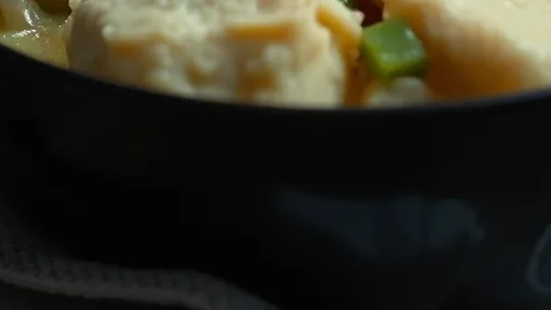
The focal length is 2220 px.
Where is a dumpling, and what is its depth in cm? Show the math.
Location: (216, 28)
Edges: (69, 19), (357, 40)
Apparent size = sqrt((357 - 69)^2 + (40 - 19)^2) = 289 px
Real size: about 4.9 cm
Depth = focal length * real size / apparent size = 2220 * 4.9 / 289 = 37.6 cm
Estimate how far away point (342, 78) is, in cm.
37.9
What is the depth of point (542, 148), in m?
0.362
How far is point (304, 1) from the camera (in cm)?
37.6
